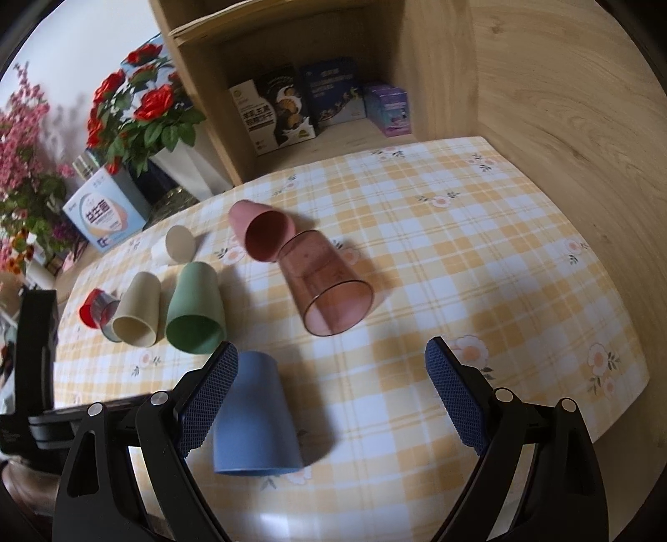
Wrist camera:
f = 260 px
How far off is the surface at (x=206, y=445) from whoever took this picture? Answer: 20.7cm or so.
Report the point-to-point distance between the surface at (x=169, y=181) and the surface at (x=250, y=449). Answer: About 84.2cm, straight-line.
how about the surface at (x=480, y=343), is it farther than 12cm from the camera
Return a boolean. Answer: true
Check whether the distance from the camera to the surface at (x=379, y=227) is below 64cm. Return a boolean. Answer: true
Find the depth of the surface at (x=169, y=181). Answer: I'd say 69.0cm.
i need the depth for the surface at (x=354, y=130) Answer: Approximately 61.3cm.
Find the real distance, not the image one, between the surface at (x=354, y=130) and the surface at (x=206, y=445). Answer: It's about 72.8cm.
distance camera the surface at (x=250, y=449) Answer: 14.0cm from the camera.
